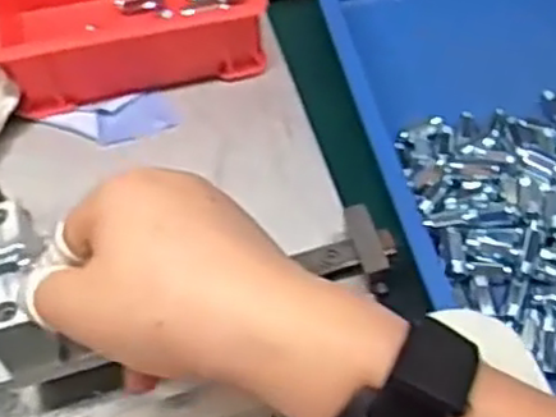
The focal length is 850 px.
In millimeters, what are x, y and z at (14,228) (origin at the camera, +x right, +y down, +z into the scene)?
(-107, 9, 378)

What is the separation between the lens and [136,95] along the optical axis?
0.52 meters

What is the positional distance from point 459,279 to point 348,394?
19.9cm

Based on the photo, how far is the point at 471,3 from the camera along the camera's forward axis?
0.60m

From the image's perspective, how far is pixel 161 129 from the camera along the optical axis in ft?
1.66

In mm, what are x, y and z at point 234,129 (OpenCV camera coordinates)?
(-23, -44, 500)

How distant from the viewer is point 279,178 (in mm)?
474

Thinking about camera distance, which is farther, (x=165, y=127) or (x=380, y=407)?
(x=165, y=127)

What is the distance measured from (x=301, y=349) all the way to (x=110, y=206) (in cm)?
8.1

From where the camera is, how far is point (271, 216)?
18.08 inches

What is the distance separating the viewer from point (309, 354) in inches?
10.17

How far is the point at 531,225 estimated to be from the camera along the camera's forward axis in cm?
43.2

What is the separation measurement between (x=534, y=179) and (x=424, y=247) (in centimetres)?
8.8

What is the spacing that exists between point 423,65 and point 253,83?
0.14m

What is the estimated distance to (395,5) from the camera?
1.928 ft

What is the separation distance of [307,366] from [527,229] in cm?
21.4

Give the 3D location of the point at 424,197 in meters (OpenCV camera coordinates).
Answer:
(0.081, -0.006, 0.462)

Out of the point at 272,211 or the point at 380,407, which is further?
the point at 272,211

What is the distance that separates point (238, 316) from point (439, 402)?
0.07 metres

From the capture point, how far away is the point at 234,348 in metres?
0.27
